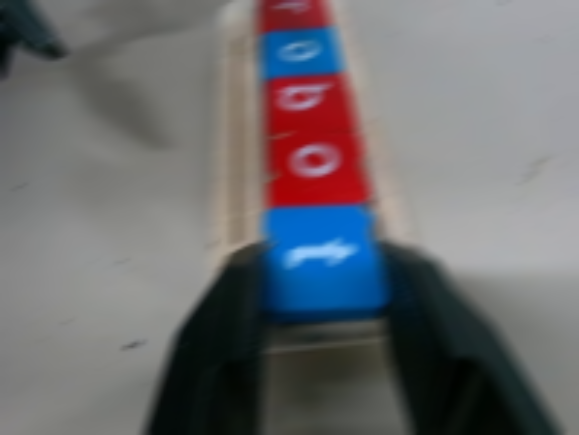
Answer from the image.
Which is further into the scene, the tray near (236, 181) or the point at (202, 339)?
The tray near (236, 181)
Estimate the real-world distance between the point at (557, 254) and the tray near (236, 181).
0.10 metres
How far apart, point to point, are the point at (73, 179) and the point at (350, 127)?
0.10 metres
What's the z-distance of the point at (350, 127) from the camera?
0.12 metres
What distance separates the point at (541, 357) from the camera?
0.09 metres
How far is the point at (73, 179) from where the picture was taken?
0.13 metres
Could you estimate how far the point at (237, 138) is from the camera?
0.13 metres
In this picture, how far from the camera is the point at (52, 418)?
0.09 metres
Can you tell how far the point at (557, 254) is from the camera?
0.11 metres
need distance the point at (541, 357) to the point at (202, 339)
0.09 metres
